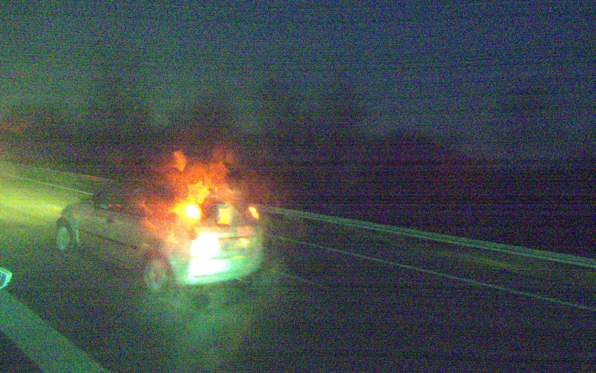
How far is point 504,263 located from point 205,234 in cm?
1149

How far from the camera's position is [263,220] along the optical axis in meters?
3.35

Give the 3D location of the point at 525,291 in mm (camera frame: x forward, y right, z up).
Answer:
(7201, 5319, -2187)

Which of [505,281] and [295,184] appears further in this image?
[295,184]

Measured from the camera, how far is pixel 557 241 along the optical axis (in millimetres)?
13165

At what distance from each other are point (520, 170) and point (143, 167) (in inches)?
1258

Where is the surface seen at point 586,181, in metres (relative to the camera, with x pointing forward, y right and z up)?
(15.62, 14.66, 0.66)

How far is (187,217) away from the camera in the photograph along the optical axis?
3.97m

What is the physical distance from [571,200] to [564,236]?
3305mm

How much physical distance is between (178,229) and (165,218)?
24 centimetres

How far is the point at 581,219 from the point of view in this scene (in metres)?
16.0

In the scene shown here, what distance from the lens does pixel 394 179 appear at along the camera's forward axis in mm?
18297

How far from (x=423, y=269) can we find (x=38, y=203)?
13.1 m

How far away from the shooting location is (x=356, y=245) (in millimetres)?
10997

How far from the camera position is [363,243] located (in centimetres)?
1213

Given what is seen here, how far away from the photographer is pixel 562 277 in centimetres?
1003

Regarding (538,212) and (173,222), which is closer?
(173,222)

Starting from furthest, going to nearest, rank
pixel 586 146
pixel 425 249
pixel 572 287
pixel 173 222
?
pixel 586 146, pixel 425 249, pixel 572 287, pixel 173 222

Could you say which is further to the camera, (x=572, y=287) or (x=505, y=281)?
(x=572, y=287)

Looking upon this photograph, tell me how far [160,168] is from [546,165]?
30.9 m

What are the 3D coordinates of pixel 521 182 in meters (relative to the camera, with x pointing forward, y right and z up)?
(15.40, 11.20, 0.57)

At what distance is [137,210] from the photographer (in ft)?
14.3

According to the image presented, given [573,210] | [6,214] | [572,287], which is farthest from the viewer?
[573,210]
